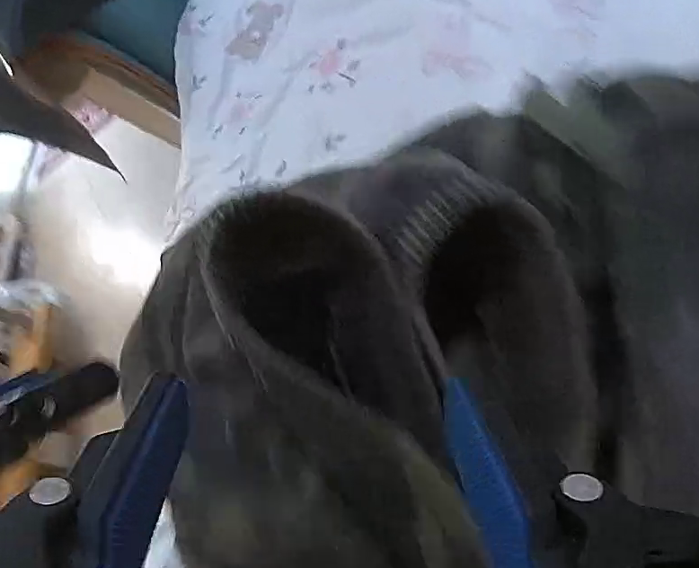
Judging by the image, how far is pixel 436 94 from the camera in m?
0.316

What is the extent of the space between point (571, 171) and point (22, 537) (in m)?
0.204

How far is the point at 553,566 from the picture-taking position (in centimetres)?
6.8

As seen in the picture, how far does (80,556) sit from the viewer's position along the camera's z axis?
6.7 cm

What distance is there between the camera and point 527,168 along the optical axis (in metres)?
0.203

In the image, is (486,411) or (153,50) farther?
(153,50)

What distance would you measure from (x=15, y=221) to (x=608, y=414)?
7.780 feet

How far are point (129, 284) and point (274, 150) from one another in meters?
1.101

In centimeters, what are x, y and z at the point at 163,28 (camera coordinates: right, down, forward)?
(-16.8, -23.1, 44.5)

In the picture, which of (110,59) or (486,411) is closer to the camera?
(486,411)

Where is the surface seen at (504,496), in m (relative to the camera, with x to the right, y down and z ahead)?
(0.025, 0.034, 0.081)

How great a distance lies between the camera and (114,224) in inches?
58.52

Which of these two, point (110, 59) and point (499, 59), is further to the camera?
point (110, 59)

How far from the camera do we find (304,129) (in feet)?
1.219

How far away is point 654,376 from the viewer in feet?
0.555

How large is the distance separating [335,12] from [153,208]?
1102 mm

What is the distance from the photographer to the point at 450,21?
1.037 ft
